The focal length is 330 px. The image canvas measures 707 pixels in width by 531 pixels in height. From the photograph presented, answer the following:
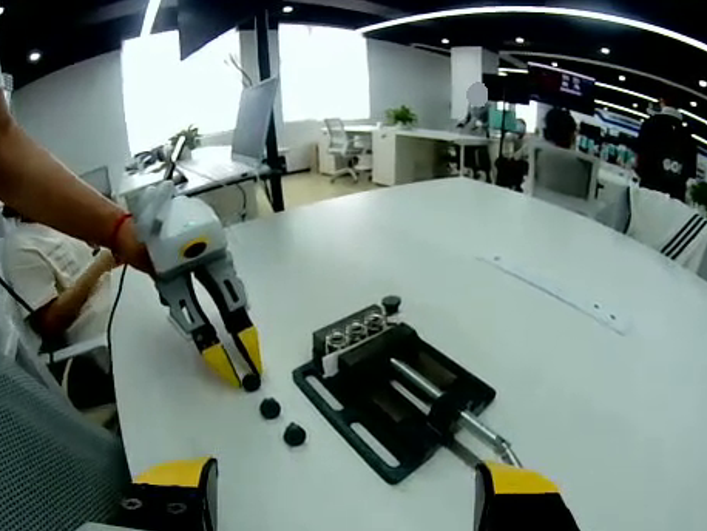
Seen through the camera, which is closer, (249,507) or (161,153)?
(249,507)

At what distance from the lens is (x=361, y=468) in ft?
0.721

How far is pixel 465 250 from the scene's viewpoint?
0.584 m

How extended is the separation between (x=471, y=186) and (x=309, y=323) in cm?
91.9

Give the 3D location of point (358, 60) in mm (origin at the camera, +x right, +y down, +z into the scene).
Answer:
(131, -3428, 4707)

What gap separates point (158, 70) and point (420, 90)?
4441 mm

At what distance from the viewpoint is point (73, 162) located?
2894 millimetres

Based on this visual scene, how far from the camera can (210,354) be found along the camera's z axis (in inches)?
11.22

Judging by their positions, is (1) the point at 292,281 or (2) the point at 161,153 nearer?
(1) the point at 292,281

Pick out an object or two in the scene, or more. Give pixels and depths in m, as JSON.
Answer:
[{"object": "vise", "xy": [392, 378], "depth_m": 0.273}]

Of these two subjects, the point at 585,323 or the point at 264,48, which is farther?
the point at 264,48

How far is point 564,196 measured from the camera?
5.713 ft

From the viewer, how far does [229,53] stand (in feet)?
11.965

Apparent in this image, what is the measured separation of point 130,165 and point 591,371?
393.8 centimetres

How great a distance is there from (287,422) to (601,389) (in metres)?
0.341

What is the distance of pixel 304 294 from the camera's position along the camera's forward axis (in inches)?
17.92

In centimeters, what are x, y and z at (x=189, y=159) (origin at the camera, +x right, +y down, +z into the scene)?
(-146.0, -100.5, 261.0)

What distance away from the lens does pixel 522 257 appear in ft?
1.865
